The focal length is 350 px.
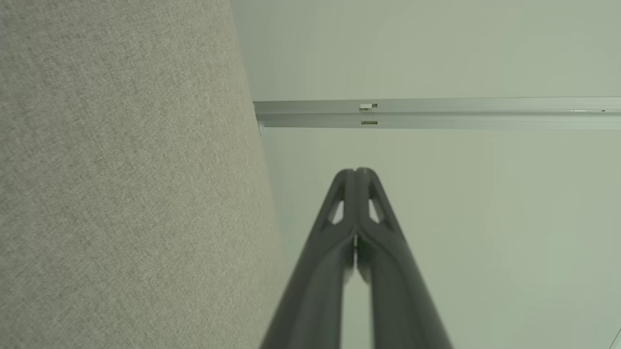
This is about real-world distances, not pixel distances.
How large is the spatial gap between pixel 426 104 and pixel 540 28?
23.2 cm

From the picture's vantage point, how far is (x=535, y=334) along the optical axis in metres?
0.96

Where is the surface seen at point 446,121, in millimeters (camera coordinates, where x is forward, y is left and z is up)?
(669, -275, 107)

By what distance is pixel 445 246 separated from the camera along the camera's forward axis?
2.801 ft

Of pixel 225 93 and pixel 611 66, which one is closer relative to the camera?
pixel 225 93

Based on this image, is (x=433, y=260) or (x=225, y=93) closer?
(x=225, y=93)

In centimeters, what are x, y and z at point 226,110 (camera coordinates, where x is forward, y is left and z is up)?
(32.2, 7.5, 5.8)

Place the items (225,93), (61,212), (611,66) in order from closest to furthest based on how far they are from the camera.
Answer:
1. (61,212)
2. (225,93)
3. (611,66)

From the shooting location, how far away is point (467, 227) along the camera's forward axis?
2.657 ft

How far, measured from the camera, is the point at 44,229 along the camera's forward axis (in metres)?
0.16

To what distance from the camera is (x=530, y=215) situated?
760mm

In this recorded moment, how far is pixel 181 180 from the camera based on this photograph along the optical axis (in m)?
0.25

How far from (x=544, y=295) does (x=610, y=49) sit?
661mm

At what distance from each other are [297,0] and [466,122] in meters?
0.40

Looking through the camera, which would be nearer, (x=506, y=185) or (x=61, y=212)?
(x=61, y=212)

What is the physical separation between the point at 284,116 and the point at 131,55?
0.52 metres

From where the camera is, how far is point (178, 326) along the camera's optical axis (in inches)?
10.04

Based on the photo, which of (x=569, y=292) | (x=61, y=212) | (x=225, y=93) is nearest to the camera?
(x=61, y=212)

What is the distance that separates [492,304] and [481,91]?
0.64 m

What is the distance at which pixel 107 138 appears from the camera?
0.19 metres

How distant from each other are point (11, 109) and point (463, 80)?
25.18 inches

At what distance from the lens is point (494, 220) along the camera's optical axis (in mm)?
785

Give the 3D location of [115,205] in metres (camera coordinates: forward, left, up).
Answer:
(0.195, 0.104, -0.017)
